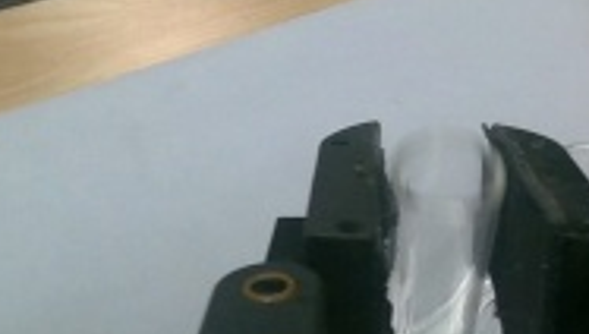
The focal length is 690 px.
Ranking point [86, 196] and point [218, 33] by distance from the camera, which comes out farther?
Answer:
point [218, 33]
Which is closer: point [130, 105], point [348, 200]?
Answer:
point [348, 200]
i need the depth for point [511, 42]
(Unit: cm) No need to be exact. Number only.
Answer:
32
